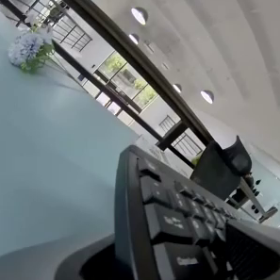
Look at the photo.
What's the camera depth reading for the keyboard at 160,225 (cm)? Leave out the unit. 7
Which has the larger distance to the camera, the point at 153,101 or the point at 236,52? point at 153,101
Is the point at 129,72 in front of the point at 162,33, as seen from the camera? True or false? False.
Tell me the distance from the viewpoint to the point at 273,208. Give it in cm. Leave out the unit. 167
